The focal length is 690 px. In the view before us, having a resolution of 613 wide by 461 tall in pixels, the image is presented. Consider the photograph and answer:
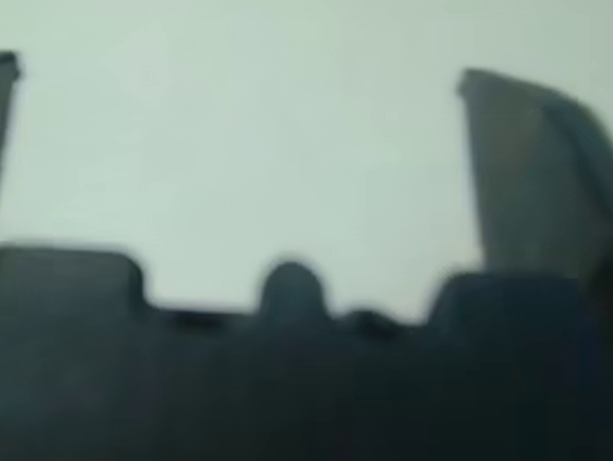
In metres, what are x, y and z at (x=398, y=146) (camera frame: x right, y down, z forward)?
(0.043, -0.039, 0.324)

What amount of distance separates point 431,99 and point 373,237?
4.18 inches

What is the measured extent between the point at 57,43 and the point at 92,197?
0.456 ft

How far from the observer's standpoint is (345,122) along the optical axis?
1.097 feet

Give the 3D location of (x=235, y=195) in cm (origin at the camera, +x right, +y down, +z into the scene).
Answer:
(-3.0, -1.5, 29.4)

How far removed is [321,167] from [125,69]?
0.428 ft

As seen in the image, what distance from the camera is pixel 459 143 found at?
0.326 meters

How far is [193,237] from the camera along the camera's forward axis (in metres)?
0.276

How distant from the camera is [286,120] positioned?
33.2 cm

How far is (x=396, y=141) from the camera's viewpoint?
325 mm

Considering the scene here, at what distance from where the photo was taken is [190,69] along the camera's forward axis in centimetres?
36.2

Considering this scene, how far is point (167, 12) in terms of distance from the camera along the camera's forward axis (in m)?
0.405

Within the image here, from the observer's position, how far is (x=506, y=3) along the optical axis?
0.429m

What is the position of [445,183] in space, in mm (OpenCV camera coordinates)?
(60, -21, 306)

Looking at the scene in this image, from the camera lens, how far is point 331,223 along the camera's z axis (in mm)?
284

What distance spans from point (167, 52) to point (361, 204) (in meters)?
0.156
